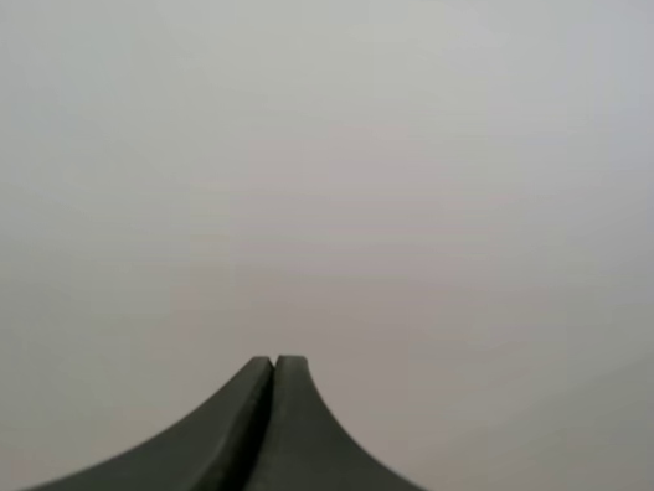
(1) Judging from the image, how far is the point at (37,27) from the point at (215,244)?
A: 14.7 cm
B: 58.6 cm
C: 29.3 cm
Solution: C
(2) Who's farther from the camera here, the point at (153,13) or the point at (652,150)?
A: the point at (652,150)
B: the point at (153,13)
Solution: B
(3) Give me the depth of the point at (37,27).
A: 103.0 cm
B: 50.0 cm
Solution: B
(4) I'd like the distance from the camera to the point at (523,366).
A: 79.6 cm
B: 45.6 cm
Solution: B
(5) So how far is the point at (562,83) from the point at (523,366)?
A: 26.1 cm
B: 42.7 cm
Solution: A
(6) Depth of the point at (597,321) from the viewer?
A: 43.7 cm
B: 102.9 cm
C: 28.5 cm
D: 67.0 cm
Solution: A
